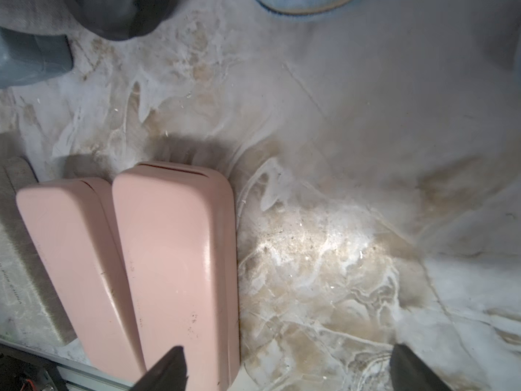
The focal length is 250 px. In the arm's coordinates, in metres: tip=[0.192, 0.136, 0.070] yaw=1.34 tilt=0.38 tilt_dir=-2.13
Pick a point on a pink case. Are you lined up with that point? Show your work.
Pink case: pixel (174, 202)
Spot straight below the gripper: (327, 276)
Gap right in the picture ≈ -0.075 m
Gap up in the picture ≈ 0.044 m
Picture right, in the arm's axes = (cos(yaw), sin(yaw)) = (cos(1.34), sin(1.34)) = (0.229, 0.973)
Picture up, in the arm's axes = (-sin(yaw), cos(yaw)) = (-0.973, 0.229)
Move = gap right × picture right + gap up × picture up = -0.075 × (0.229, 0.973) + 0.044 × (-0.973, 0.229) = (-0.060, -0.063) m
New position = tip + move = (0.192, 0.136) + (-0.060, -0.063) = (0.132, 0.073) m
Length of the move = √((-0.060)² + (-0.063)²) = 0.087 m
Lined up (within 0.02 m)? 0.087 ≥ 0.02, so no
